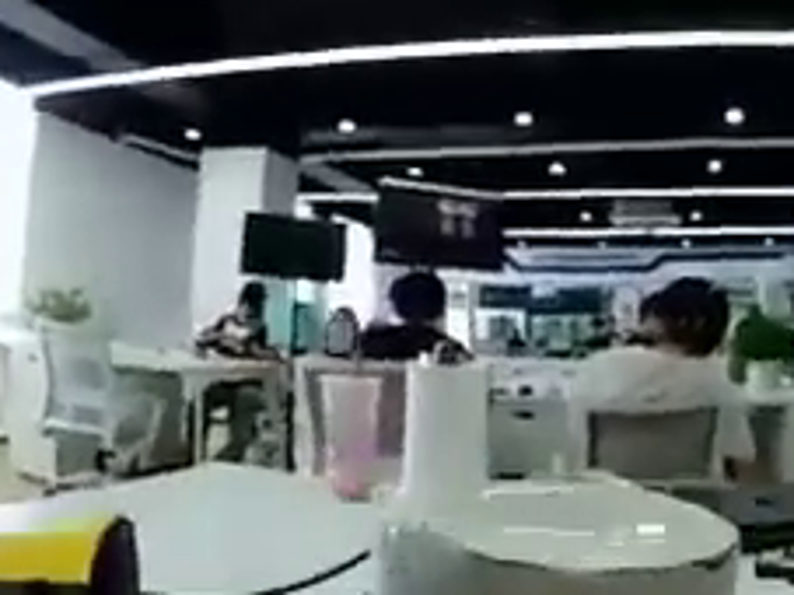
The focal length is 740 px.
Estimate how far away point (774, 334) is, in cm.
294.2
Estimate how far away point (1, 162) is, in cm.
442.3
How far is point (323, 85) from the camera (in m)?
5.20
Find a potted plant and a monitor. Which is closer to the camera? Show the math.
Potted plant: pixel (764, 344), depth ≈ 295.1 cm
Monitor: pixel (295, 250), depth ≈ 389.5 cm
Compare the depths: 295.1 < 389.5
Answer: potted plant
